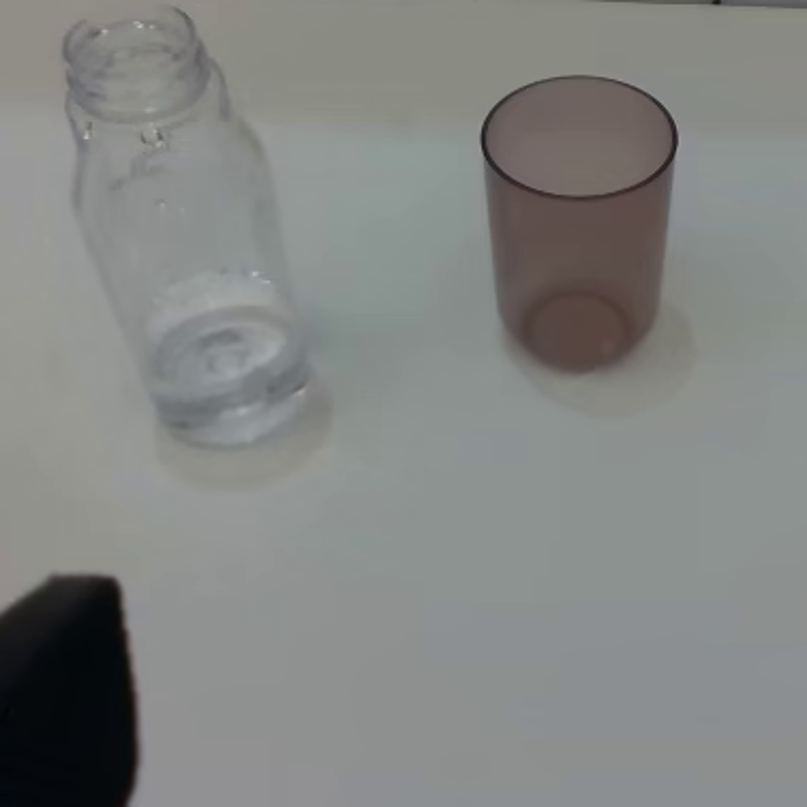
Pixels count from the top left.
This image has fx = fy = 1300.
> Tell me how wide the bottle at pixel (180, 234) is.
Around 6.2 centimeters, I'd say.
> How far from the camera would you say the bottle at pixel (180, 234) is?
It's roughly 41.9 centimeters from the lens.
